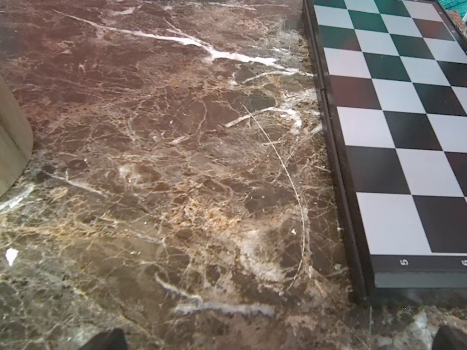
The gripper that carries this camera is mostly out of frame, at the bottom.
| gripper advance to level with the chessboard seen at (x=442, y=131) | 14 centimetres |
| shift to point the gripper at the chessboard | right 11 centimetres; up 1 centimetre |
